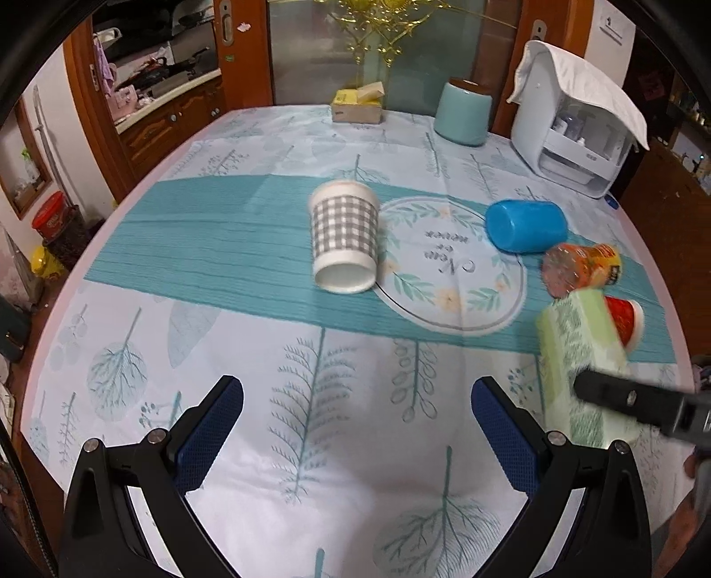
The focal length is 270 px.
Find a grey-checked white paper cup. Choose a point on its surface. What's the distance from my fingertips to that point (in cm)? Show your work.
Where the fingertips would meet: at (353, 373), depth ~ 13.1 cm
Grey-checked white paper cup: at (341, 207), depth ~ 22.3 cm
Forward = object depth - fingertip depth = 22.3 - 13.1 = 9.2 cm
Right of the fingertips ~ -1.0 cm
Down from the fingertips ~ -11.5 cm
Total distance = sqrt(forward**2 + right**2 + down**2) = sqrt(9.2**2 + (-1.0)**2 + (-11.5)**2) = 14.8 cm
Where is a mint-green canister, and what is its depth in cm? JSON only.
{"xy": [465, 103], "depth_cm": 38.5}
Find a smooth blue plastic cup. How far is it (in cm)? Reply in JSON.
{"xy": [517, 225], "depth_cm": 25.7}
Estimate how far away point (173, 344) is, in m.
0.213
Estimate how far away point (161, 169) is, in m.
0.395
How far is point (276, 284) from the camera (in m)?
0.254
